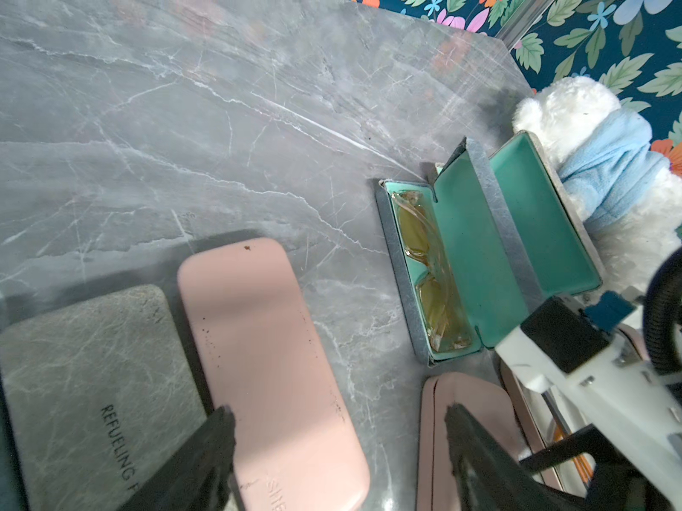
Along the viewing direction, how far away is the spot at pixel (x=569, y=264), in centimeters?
25.9 centimeters

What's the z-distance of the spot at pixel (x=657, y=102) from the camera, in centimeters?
45.2 centimeters

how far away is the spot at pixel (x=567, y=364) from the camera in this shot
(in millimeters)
139 millimeters

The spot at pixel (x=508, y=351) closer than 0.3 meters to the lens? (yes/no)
yes

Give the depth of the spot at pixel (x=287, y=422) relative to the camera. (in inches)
6.3 inches

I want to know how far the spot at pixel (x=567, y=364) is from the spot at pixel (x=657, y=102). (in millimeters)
589 millimeters

